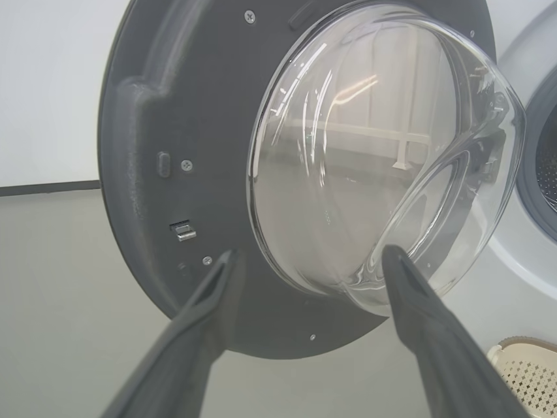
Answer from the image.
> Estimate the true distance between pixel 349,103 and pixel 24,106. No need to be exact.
63 in
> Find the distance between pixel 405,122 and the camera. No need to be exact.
9 in
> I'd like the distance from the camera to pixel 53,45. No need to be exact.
49 in
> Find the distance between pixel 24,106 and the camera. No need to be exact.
53 in
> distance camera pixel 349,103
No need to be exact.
8 in
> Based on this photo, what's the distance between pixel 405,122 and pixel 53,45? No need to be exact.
59 in
